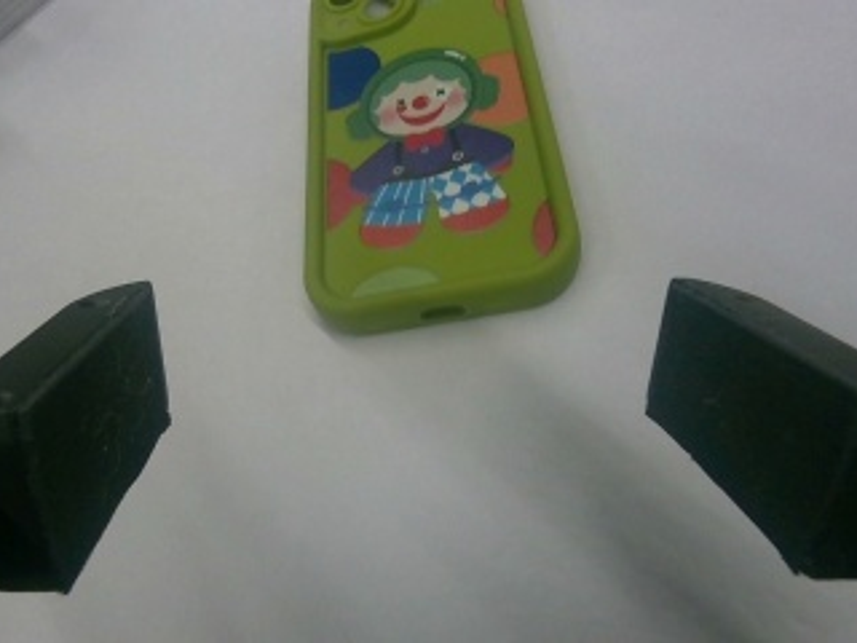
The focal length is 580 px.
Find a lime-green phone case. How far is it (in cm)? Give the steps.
Position in the image: (443, 231)
Edge pixels: (309, 166), (561, 166)
Apparent size = 561 − 309 = 252 px
True size ≈ 7.6 cm
Depth = focal length × true size ÷ apparent size = 580 × 7.6 ÷ 252 = 17.5 cm
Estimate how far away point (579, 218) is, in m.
0.162
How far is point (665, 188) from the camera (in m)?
0.158
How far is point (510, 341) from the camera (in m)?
0.152
